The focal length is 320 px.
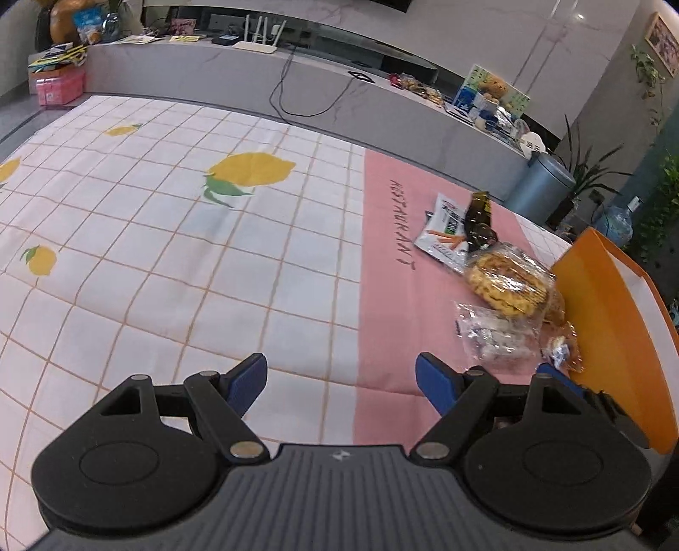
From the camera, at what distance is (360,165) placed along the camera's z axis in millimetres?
423

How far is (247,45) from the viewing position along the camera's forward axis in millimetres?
1146

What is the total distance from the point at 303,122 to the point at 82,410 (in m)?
1.502

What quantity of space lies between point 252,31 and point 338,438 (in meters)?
1.753

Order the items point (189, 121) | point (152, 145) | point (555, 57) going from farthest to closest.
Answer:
point (555, 57) > point (189, 121) > point (152, 145)

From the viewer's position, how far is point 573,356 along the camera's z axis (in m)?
0.282

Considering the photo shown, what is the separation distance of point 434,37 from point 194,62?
1.189 m

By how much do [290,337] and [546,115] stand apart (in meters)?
2.015

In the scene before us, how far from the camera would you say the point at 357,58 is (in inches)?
53.45

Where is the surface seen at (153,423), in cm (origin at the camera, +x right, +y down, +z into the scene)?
(-4.5, 3.3, 6.1)

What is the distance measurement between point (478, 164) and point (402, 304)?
1.482 meters

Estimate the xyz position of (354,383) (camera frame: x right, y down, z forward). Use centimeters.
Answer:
(0.9, 7.2, 22.0)

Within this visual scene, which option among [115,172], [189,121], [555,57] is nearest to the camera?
[115,172]

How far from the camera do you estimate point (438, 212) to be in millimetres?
383

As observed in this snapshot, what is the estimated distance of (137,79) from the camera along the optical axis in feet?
3.749

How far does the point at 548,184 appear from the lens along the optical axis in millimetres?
1277

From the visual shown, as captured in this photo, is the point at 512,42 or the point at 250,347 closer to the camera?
the point at 250,347

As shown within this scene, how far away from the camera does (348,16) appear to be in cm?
116.0

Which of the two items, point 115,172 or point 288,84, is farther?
point 288,84

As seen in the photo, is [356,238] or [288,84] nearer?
[356,238]

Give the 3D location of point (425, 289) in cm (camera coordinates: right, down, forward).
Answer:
(8.3, 0.6, 30.7)

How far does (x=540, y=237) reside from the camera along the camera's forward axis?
505 millimetres

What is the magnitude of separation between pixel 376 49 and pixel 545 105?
40.55 inches
